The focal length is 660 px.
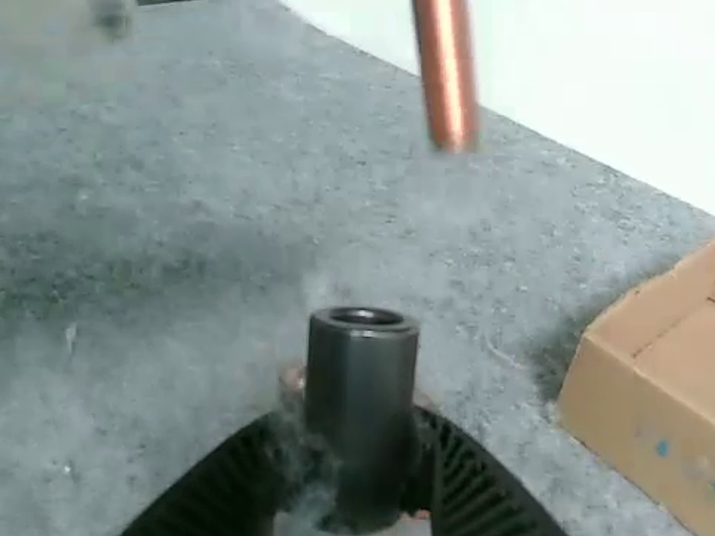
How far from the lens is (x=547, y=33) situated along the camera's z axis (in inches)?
20.37

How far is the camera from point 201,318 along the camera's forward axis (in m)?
0.323

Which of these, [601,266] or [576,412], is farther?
[601,266]

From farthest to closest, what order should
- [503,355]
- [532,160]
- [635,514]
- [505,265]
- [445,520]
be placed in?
1. [532,160]
2. [505,265]
3. [503,355]
4. [635,514]
5. [445,520]

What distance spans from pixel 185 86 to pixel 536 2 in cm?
28.5

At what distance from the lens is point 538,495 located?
0.260m

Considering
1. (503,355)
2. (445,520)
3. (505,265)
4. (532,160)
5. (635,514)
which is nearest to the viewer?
(445,520)

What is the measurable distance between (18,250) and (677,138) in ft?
1.391

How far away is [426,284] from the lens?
36.6 cm

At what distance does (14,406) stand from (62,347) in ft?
0.117

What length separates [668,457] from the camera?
246mm

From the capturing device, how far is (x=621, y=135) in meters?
0.493

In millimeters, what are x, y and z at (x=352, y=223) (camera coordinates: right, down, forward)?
(-3, -27, 409)

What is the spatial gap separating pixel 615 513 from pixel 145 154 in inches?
13.84

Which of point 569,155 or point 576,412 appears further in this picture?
point 569,155

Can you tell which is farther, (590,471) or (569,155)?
(569,155)

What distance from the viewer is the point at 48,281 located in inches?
13.06

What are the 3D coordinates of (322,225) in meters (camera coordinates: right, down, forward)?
(-0.021, -0.026, 0.404)

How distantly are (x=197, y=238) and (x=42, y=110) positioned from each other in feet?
0.623

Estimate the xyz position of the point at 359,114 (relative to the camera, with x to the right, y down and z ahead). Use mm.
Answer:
(2, -126, 555)

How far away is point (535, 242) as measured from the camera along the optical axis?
0.420 metres

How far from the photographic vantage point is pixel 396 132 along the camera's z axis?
53.6 cm

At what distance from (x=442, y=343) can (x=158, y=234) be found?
0.551ft
